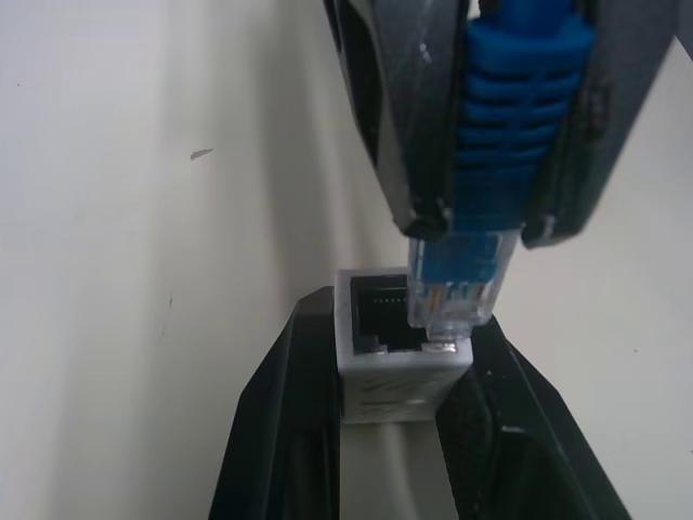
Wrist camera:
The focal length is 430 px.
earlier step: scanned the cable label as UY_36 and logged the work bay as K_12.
1. 20 cm: is the spot at (116,252) farther than that from the camera? (yes/no)
No
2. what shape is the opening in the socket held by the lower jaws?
it's roughly rectangular, with a notch on one side.
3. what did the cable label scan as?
UY_36
4. Estimate how far the spot at (326,120) lies from the spot at (263,138) in the physical scene. A rough figure will do.
Approximately 2 cm.
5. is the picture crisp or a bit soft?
a bit soft and grainy
6. how far is it the spot at (30,408) to the white coupler at (400,343)
A rough figure will do.
It comes to 8 cm.
7. Is the spot at (166,243) further away from the camera than the spot at (103,495)? (yes/no)
Yes
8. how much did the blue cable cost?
i can't tell its price from a photo.
